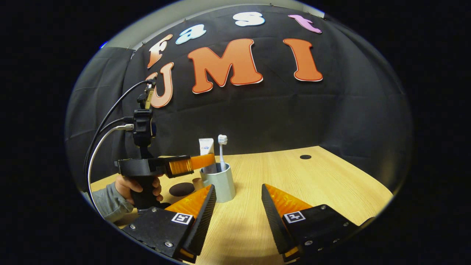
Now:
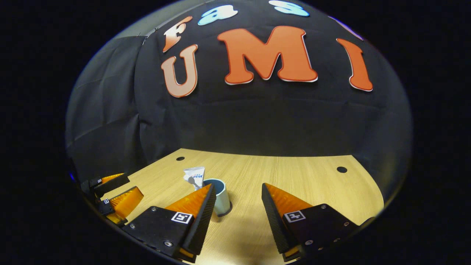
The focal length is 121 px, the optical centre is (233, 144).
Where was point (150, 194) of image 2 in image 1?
hidden
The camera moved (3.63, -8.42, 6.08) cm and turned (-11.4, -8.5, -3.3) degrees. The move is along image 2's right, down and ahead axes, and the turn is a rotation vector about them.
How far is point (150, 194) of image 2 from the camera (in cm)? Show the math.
Same point in image 1: hidden, so can't triangulate
Estimated depth ≈ 32.3 cm
